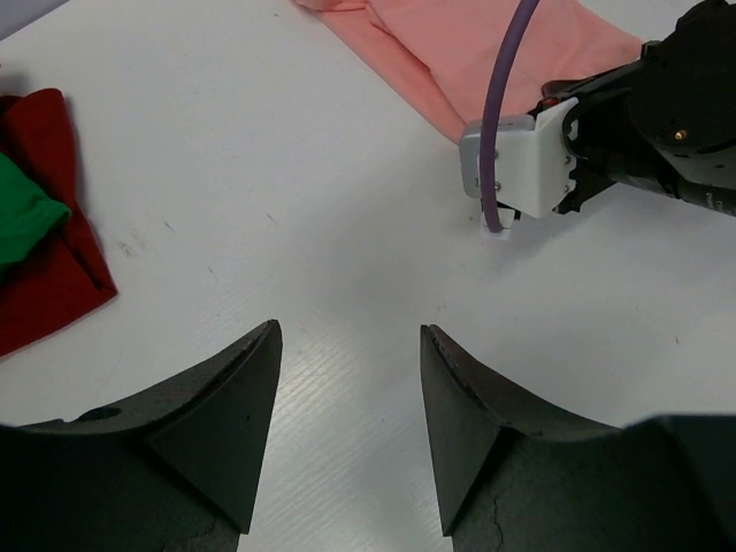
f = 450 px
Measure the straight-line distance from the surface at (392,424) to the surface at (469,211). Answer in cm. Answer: about 17.8cm
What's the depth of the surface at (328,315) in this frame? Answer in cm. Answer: about 34.8cm
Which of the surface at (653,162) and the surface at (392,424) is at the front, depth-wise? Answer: the surface at (653,162)
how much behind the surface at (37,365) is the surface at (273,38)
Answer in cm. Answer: about 6.8cm
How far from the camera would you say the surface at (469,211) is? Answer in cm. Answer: about 36.5cm
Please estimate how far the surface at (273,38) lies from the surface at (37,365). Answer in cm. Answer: about 34.3cm
